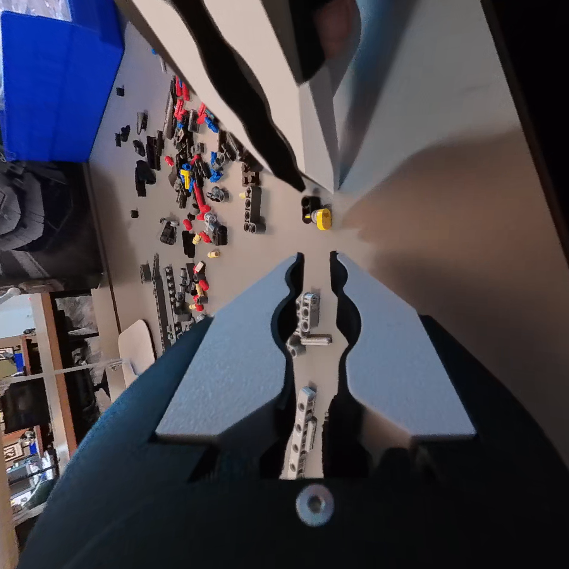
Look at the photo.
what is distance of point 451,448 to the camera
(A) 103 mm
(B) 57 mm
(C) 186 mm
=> (B)
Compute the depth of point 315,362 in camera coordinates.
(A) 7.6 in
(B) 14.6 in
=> (A)
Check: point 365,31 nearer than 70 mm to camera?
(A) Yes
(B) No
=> (B)
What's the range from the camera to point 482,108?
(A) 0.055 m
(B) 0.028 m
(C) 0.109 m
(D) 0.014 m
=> (C)
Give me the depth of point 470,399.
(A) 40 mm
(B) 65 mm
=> (B)
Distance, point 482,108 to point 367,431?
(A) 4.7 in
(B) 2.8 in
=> (A)
